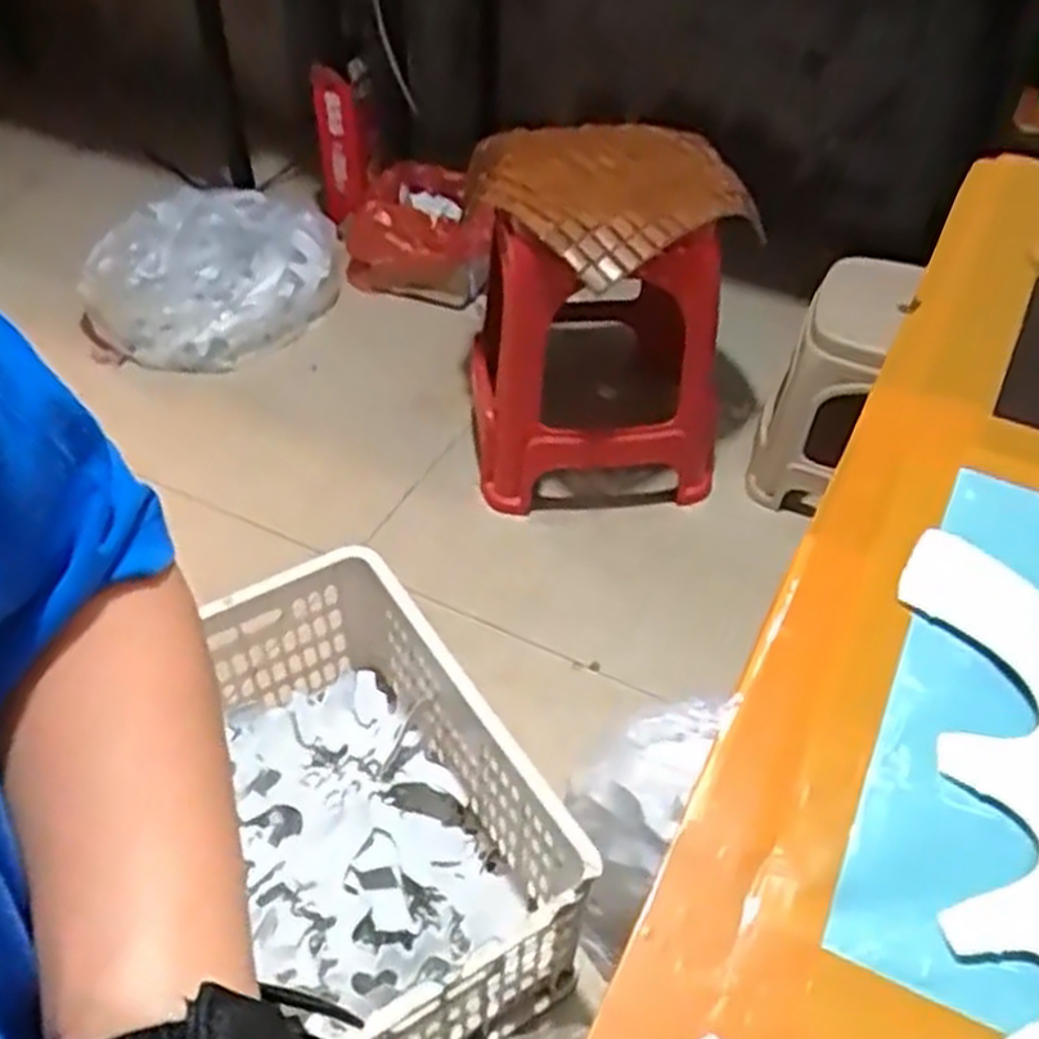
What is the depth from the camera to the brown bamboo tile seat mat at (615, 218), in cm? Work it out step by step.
Edge pixels: (472, 206), (699, 135)
Physical span across the view ≈ 30.3 cm
Span in the image = √((699 − 472)² + (206 − 135)²) = 238 px
Focal length ≈ 990 px
Distance from the camera = focal length × physical span / span in the image = 990 × 30.3 / 238 = 126.0 cm
